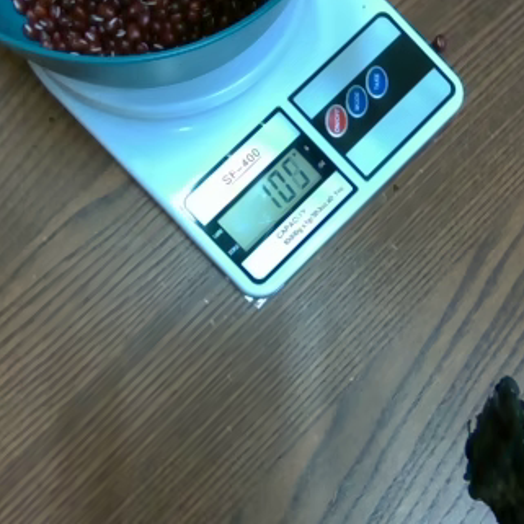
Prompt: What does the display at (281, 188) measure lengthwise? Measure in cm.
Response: 5.2cm

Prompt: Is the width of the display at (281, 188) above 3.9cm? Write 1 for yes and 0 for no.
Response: 0

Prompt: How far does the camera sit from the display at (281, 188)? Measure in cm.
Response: 25.4cm

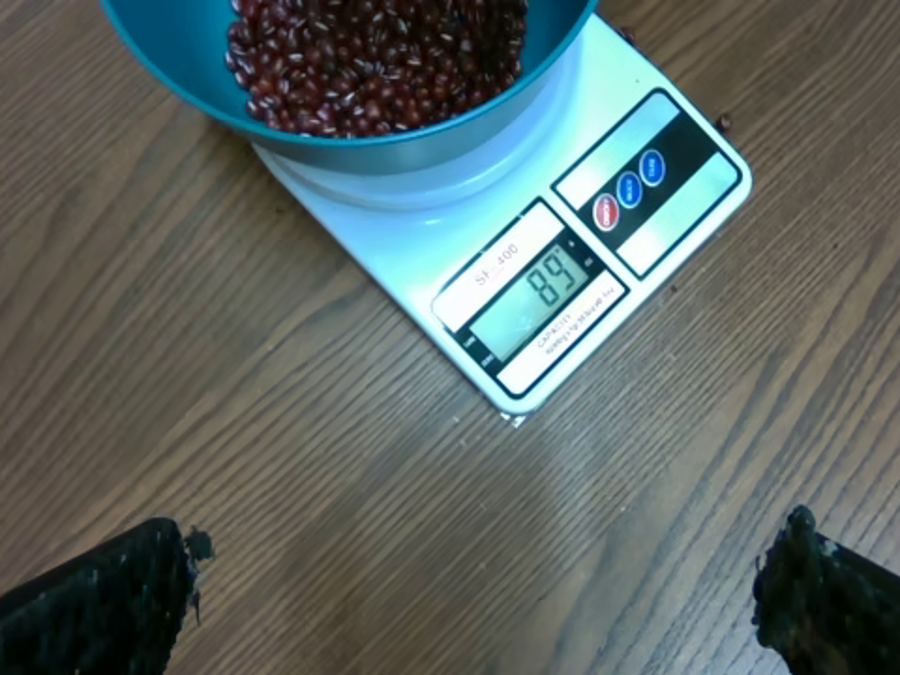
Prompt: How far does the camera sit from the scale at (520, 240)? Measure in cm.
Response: 25.5cm

